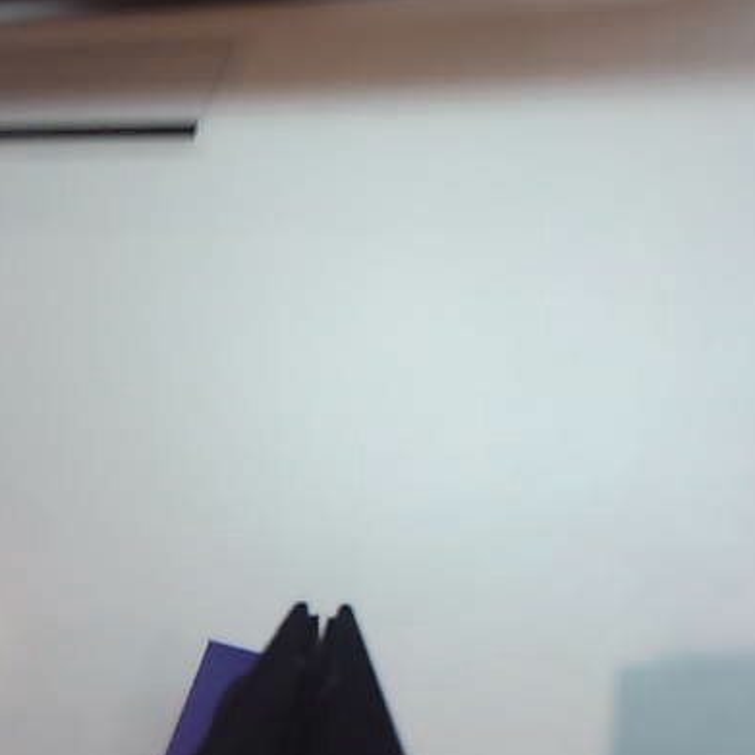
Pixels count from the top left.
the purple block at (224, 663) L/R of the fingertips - left
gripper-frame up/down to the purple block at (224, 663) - down 8.2 inches
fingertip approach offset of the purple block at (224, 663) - 5.8 inches
